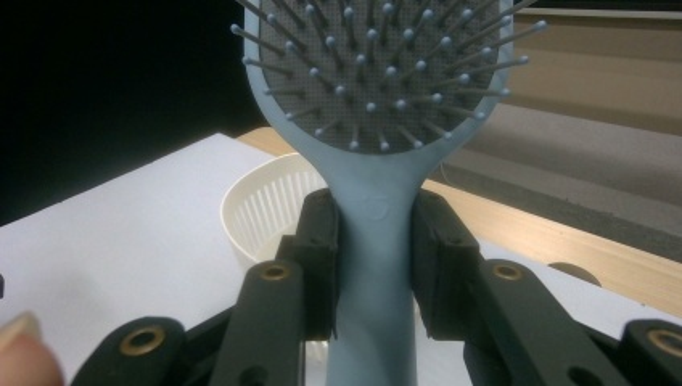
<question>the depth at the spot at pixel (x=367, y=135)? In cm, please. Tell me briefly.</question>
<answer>The camera is separated from the spot at pixel (x=367, y=135) by 8.7 cm.</answer>
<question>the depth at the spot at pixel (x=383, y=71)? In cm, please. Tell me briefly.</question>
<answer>The camera is separated from the spot at pixel (x=383, y=71) by 8.4 cm.</answer>
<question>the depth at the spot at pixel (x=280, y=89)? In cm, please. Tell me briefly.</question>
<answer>The camera is separated from the spot at pixel (x=280, y=89) by 8.6 cm.</answer>
